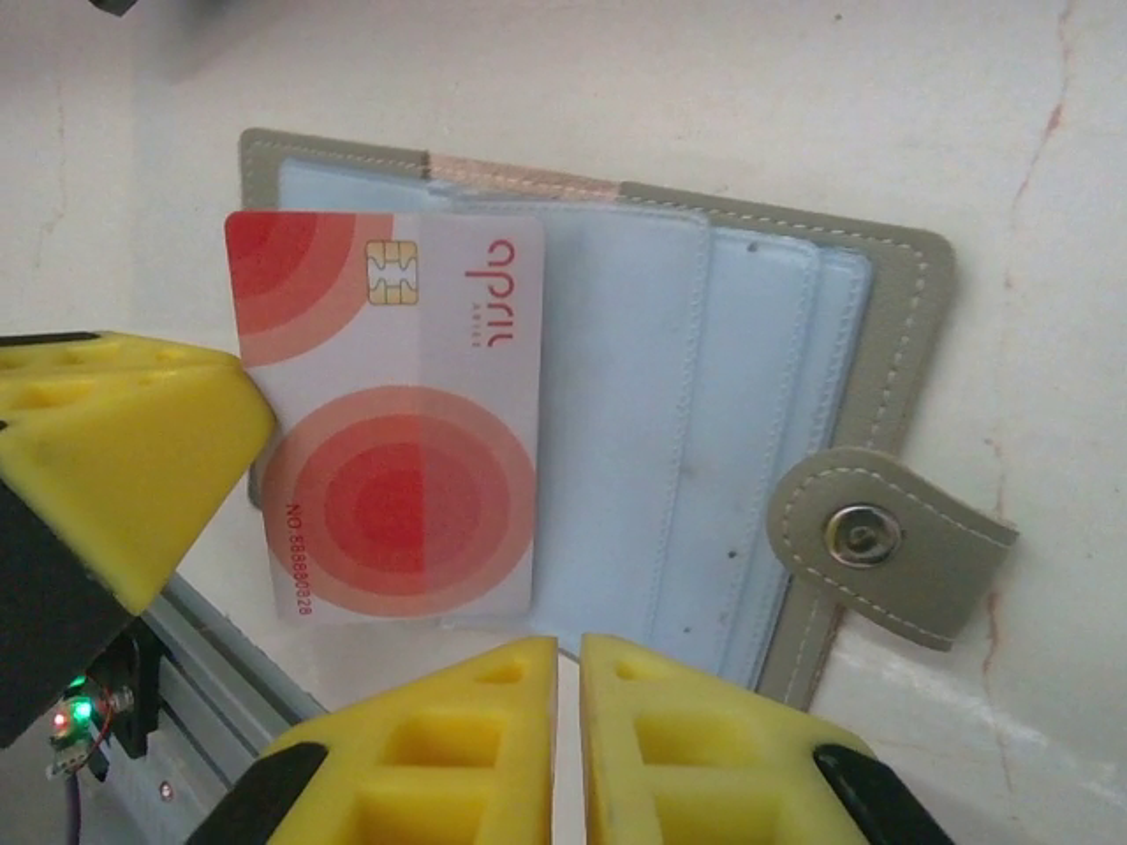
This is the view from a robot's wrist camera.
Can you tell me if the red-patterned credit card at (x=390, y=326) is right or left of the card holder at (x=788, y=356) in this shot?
left

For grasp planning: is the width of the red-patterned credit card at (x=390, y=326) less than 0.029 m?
no

